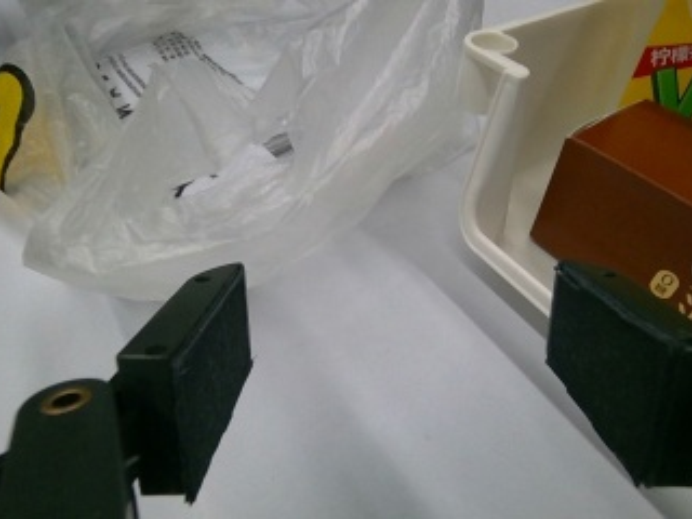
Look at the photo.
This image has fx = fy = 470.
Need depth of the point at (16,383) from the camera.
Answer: 16.8 cm.
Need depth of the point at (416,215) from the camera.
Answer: 22.4 cm.
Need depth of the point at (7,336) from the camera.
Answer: 18.2 cm.
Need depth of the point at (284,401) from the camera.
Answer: 16.2 cm.
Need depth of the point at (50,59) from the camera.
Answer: 26.4 cm.
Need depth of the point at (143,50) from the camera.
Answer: 34.2 cm.
